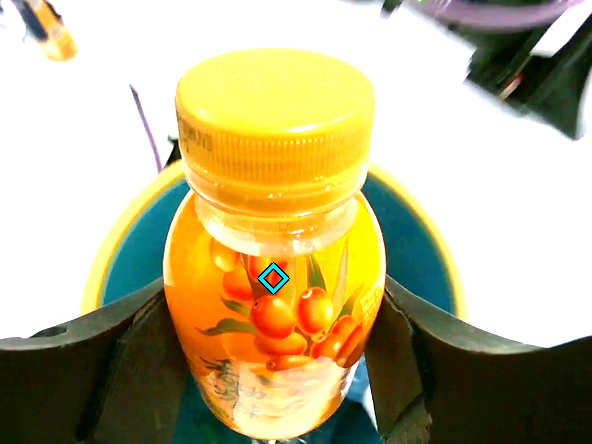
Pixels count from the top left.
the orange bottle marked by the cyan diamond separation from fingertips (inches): 3
